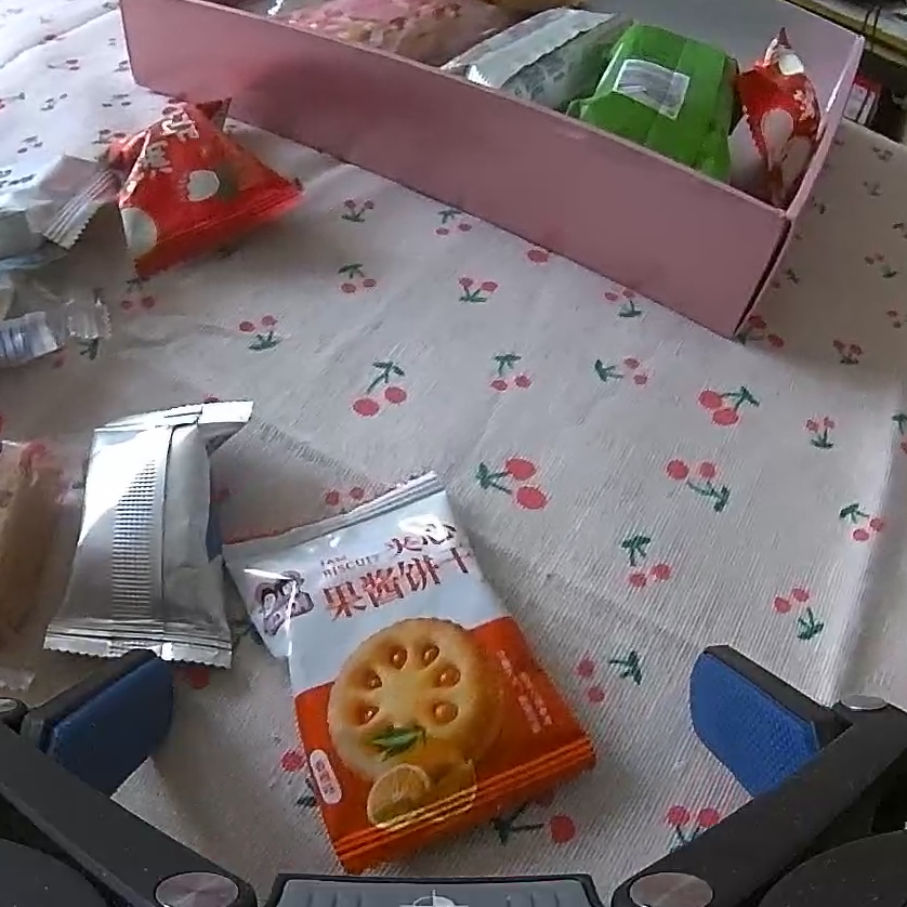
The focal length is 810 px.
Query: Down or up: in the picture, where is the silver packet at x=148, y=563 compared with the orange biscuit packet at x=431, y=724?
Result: up
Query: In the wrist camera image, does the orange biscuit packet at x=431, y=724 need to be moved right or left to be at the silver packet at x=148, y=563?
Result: left
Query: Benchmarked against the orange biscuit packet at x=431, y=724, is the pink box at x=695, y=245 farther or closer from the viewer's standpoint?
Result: farther
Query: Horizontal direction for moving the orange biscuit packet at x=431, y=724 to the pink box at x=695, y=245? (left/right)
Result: right
